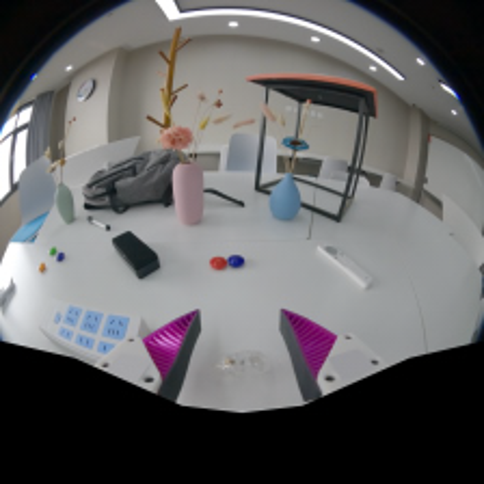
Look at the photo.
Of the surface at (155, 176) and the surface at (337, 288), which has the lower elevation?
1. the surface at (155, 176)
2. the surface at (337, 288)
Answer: 2.
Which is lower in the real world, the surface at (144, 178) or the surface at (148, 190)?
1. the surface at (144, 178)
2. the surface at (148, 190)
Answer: 2.
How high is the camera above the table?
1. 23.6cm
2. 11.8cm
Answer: 1.
